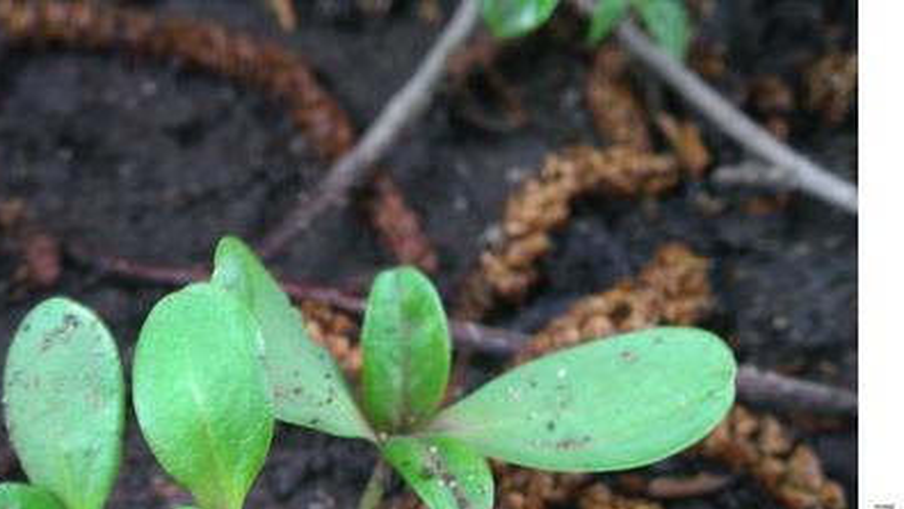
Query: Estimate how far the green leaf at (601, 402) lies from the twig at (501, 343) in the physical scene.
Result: The distance from the twig at (501, 343) to the green leaf at (601, 402) is 32 mm.
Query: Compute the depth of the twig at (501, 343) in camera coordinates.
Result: The scene depth at the twig at (501, 343) is 179 mm.
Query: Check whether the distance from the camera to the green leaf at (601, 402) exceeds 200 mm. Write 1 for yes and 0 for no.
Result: 0
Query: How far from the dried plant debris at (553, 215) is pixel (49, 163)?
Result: The estimated distance from the dried plant debris at (553, 215) to pixel (49, 163) is 52 mm.
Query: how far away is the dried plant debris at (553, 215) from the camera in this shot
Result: From where the picture was taken, the dried plant debris at (553, 215) is about 191 mm away.
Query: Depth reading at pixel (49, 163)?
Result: Measured from the camera, pixel (49, 163) is 201 mm away.
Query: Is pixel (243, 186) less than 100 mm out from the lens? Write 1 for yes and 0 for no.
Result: 0
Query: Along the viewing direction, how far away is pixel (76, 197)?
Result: Pixel (76, 197) sits 199 mm from the camera.
